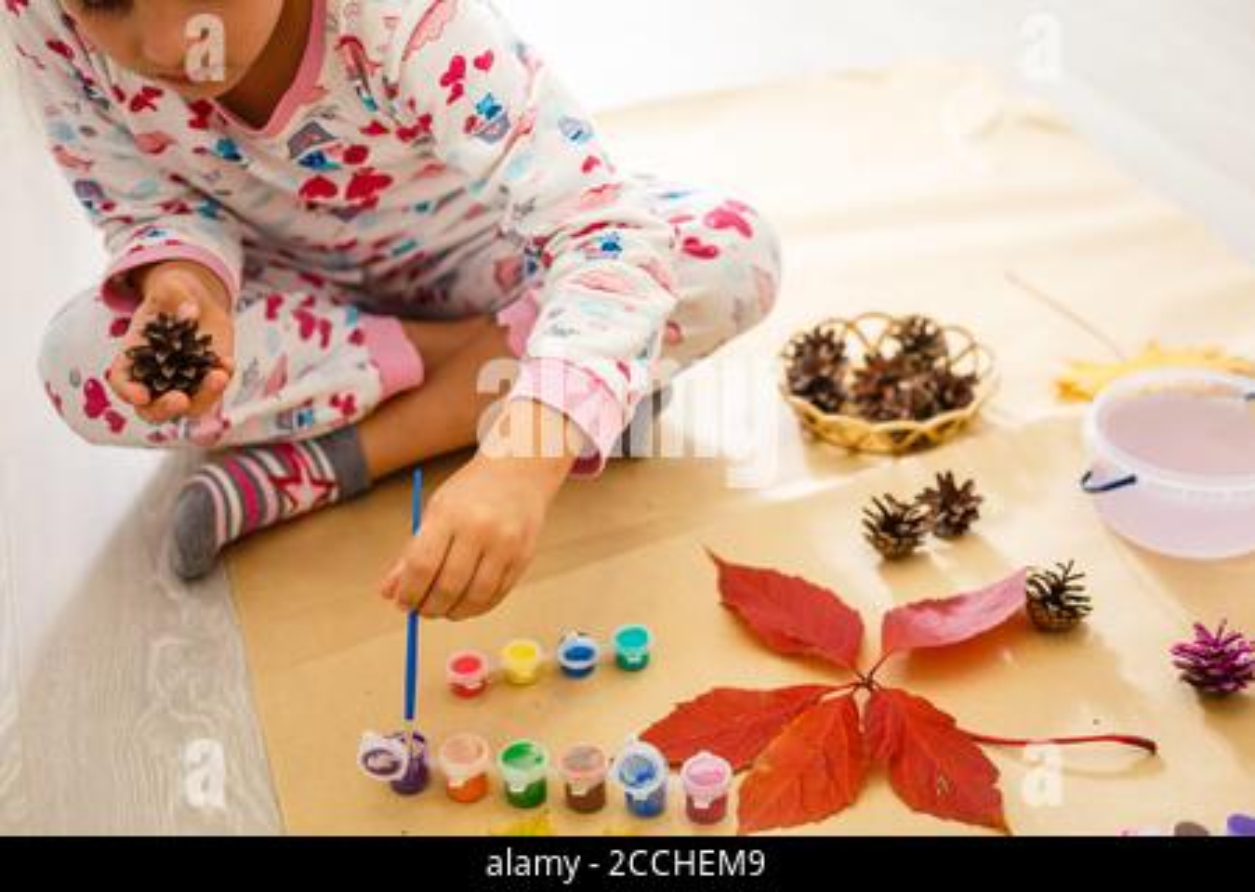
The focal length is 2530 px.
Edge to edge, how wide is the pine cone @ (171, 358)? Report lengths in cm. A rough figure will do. 5 cm.
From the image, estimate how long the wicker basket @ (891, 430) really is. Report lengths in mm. 156 mm.
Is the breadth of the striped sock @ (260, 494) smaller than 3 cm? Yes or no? No.
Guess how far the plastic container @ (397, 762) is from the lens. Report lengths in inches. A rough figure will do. 62 in.
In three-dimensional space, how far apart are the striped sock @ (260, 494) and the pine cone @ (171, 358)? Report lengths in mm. 190 mm.
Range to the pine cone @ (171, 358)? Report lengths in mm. 1638 mm.
